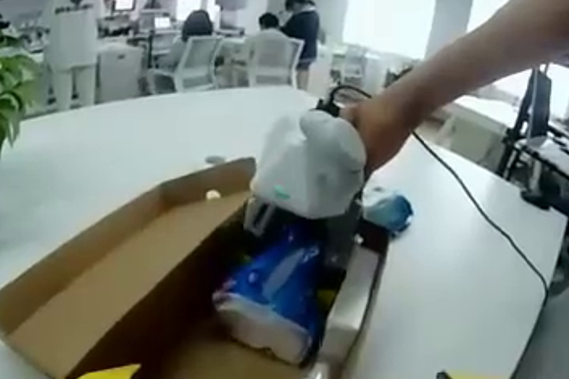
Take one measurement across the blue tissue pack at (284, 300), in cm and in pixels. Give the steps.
Physical size ≈ 10.7 cm
Edges: (242, 343), (323, 262)
Size in pixels = √((323 - 242)² + (343 - 262)²) = 115 px
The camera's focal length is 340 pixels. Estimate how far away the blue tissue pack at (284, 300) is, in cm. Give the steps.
Distance from the camera = focal length × physical size / size in pixels = 340 × 10.7 / 115 = 31.6 cm
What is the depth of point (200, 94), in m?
1.101
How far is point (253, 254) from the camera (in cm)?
33.9
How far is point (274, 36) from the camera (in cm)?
276.7
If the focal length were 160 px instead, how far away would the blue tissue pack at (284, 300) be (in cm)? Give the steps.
Distance from the camera = focal length × physical size / size in pixels = 160 × 10.7 / 115 = 14.9 cm
